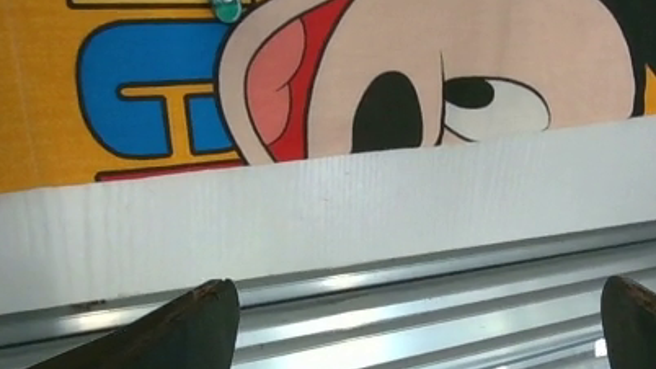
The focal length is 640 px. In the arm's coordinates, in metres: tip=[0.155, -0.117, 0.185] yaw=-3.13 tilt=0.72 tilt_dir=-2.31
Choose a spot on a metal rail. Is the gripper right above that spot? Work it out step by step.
Metal rail: at (452, 304)
Where the gripper would land: (227, 133)
Gap right in the image ≈ 0.127 m
Gap up in the image ≈ -0.127 m
Image right, in the arm's axes = (cos(yaw), sin(yaw)) = (cos(-3.13), sin(-3.13)) = (-1.000, -0.012)
Image up, in the arm's axes = (-sin(yaw), cos(yaw)) = (0.012, -1.000)
Move = gap right * image right + gap up * image up = 0.127 * (-1.000, -0.012) + (-0.127) * (0.012, -1.000) = (-0.129, 0.125) m
Target = tip + move = (0.155, -0.117) + (-0.129, 0.125) = (0.026, 0.008) m
Distance to move = sqrt((-0.129)^2 + 0.125^2) = 0.180 m
Lined up (within 0.02 m)? 0.180 >= 0.02, so no
